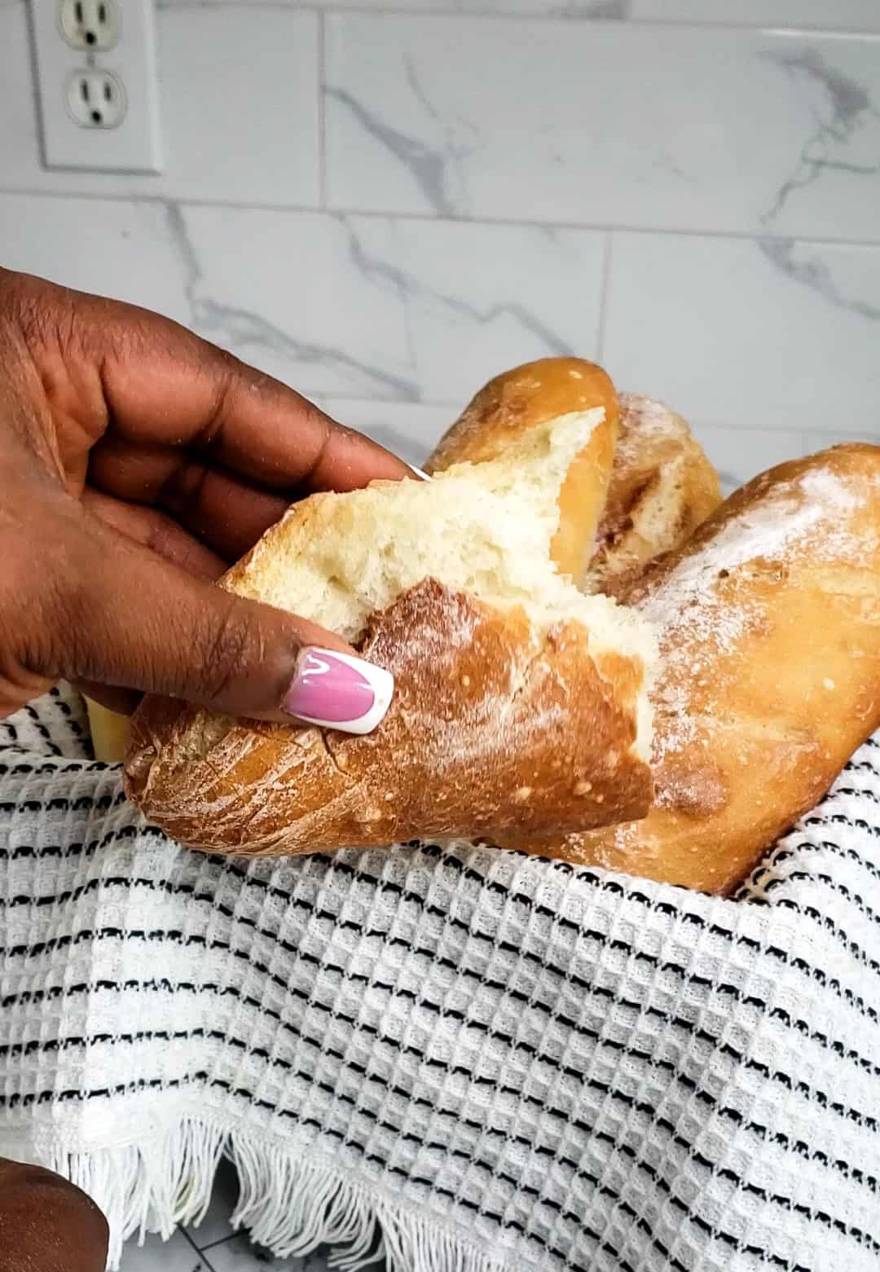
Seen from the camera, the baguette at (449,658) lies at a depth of 342 millimetres.
